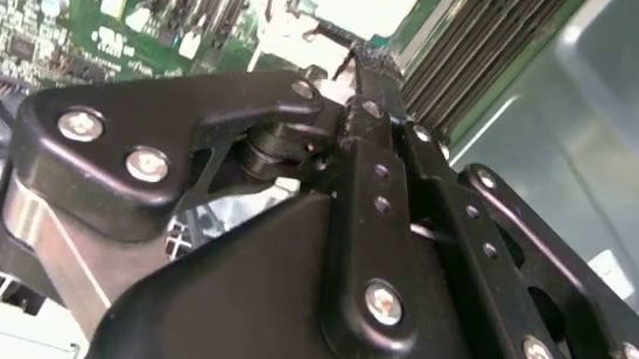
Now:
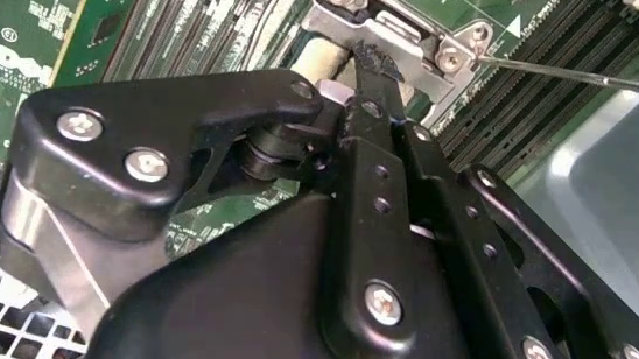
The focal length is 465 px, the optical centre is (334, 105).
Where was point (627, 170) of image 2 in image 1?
[625, 28]
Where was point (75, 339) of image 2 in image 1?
hidden
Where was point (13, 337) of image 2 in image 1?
hidden
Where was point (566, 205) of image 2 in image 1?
[572, 68]
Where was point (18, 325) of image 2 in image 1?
hidden
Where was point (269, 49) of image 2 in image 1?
out of view
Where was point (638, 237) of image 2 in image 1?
[631, 77]
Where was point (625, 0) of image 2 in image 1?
out of view
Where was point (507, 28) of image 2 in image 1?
out of view
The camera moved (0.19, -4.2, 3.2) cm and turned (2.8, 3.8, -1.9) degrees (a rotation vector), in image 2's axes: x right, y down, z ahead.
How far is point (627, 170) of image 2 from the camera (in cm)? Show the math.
Match in image 1: (625, 28)
Lens distortion: small
Corrected for the turn = (625, 28) rotated by (-2.8, -3.8, 1.9) degrees = (584, 62)
Parallax in y = 62 - 170 = -108 px
Pixels from centre = 62 - 105 = -43 px
Depth = (focal length * move down - pixels from centre * move ahead) / parallax = (465 * (-4.2) - (-43) * 3.2) / (-108) = (-1953 - (-137.6)) / (-108) = -1815.4 / (-108) = 16.8 cm
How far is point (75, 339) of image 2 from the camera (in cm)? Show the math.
Match in image 1: hidden, so can't triangulate
Depth ~ 25.0 cm
